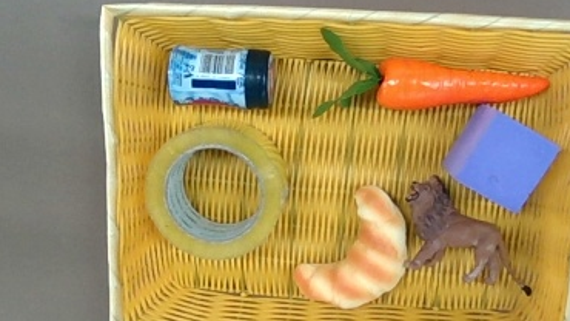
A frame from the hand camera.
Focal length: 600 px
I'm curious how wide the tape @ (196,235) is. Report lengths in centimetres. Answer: approx. 11.3 centimetres
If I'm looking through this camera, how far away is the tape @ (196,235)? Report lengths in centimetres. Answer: approx. 50.0 centimetres
